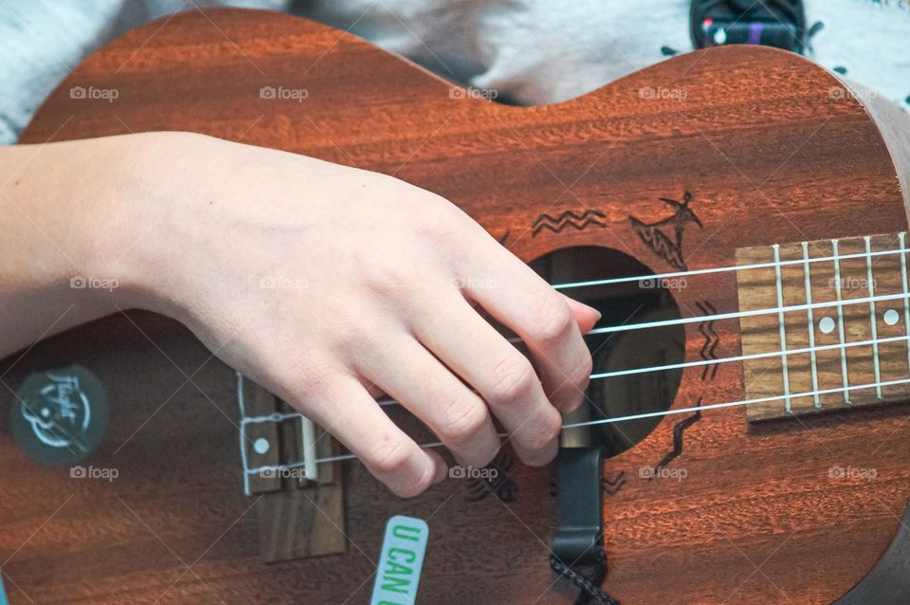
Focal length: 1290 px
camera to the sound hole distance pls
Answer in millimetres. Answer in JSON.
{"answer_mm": 380}
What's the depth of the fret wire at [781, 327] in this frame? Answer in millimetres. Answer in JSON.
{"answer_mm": 340}
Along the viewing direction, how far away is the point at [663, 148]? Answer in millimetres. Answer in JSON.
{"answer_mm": 343}
